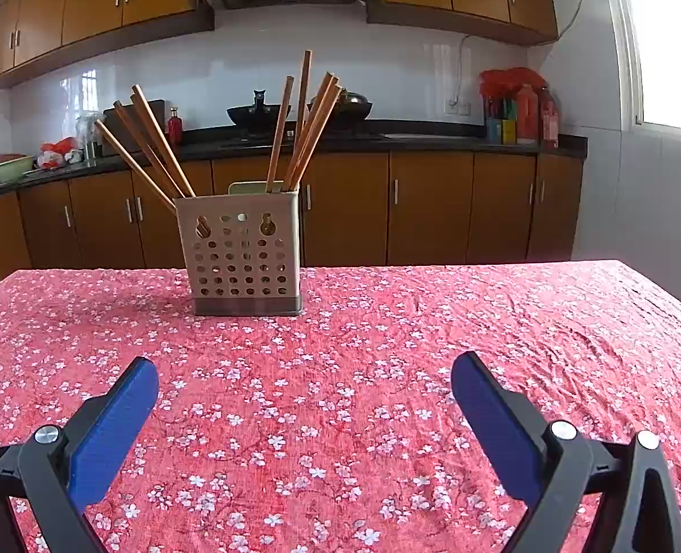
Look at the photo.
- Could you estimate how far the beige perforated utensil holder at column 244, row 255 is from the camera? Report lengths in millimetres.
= 372
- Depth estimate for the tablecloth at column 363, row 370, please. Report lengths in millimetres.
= 315
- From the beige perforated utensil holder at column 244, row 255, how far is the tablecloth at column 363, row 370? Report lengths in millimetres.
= 175
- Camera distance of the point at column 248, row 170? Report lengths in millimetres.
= 1400
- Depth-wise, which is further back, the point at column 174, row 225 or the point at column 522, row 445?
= point at column 174, row 225
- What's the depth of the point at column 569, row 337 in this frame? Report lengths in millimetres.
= 351
